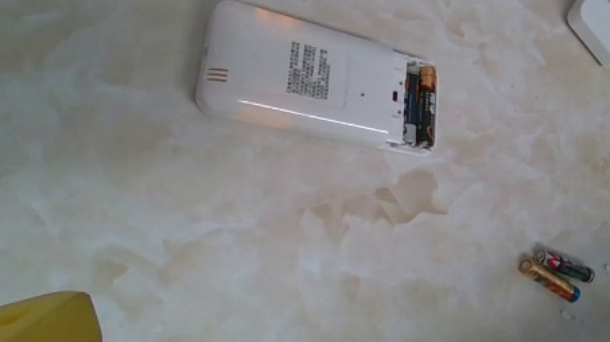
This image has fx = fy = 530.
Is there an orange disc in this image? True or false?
False

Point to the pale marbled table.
column 139, row 233

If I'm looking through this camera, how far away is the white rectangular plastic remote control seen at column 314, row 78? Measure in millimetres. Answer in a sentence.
The white rectangular plastic remote control seen at column 314, row 78 is at a depth of 252 millimeters.

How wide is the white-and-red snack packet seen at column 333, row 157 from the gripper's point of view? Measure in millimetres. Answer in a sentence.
I can't find the white-and-red snack packet in this picture.

